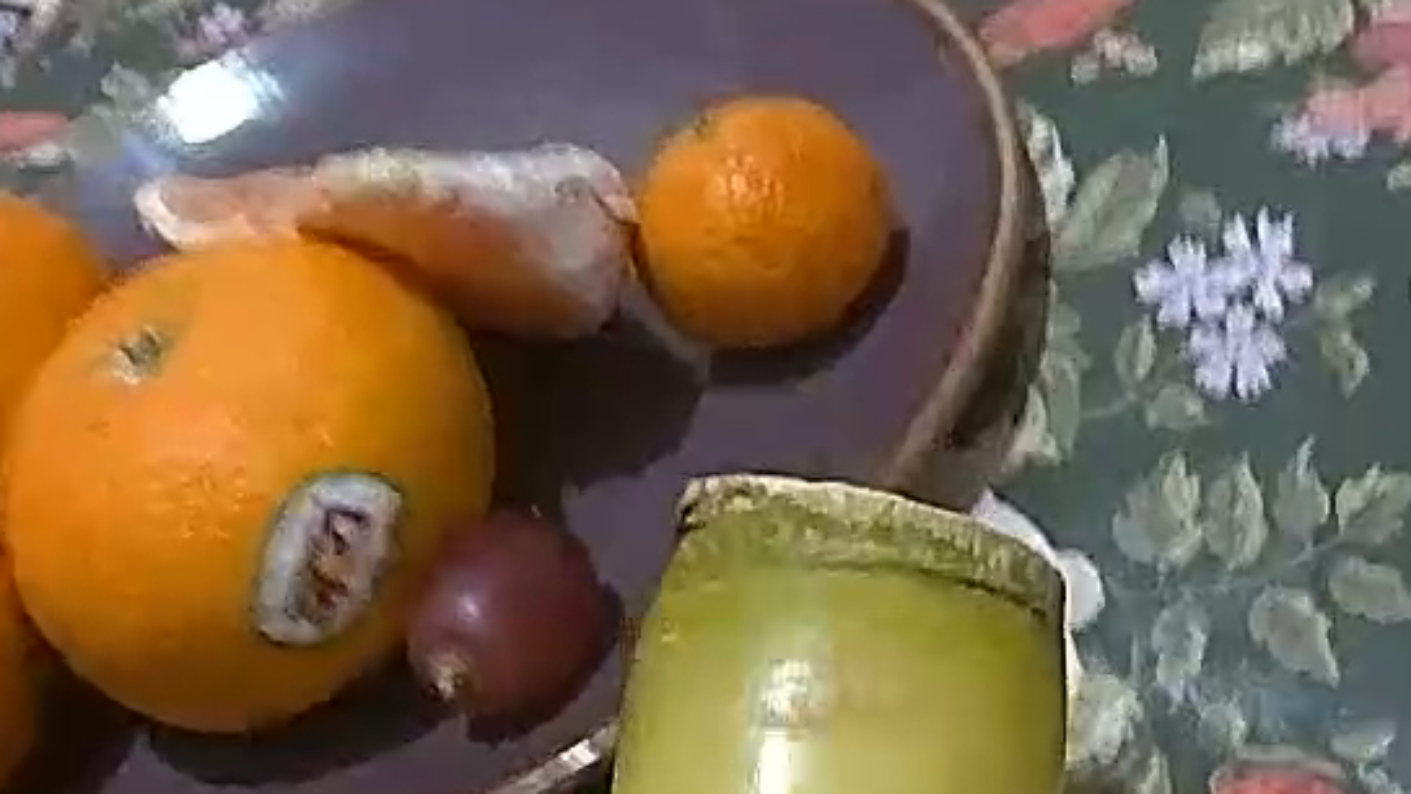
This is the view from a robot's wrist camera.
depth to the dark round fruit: 0.169 m
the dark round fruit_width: 0.022 m
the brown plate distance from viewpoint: 0.256 m
